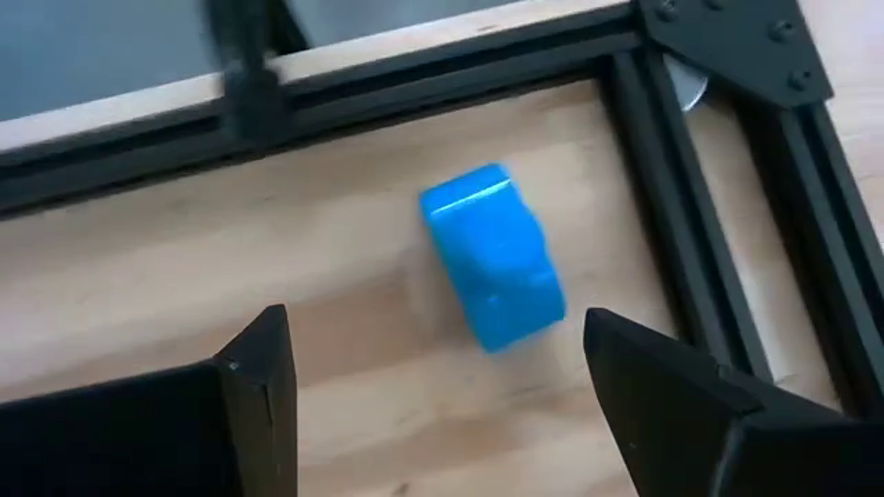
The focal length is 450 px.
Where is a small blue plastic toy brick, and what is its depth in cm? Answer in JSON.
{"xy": [486, 234], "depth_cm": 13.7}
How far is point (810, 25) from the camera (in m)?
0.187
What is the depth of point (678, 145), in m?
0.175
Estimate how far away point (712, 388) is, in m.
0.065
